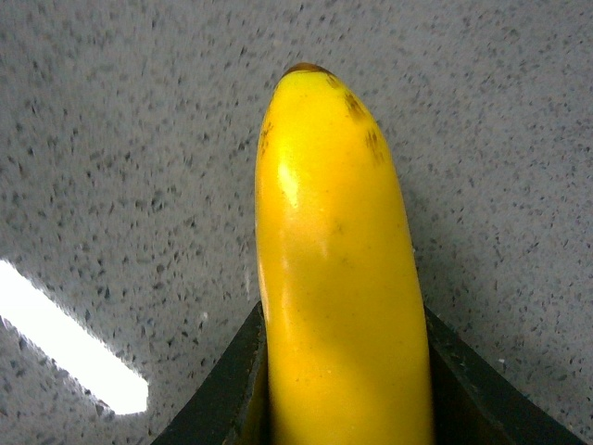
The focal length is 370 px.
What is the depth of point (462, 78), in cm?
15.9
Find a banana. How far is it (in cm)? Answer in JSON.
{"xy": [348, 363], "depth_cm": 6.8}
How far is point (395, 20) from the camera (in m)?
0.157
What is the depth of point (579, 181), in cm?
16.0
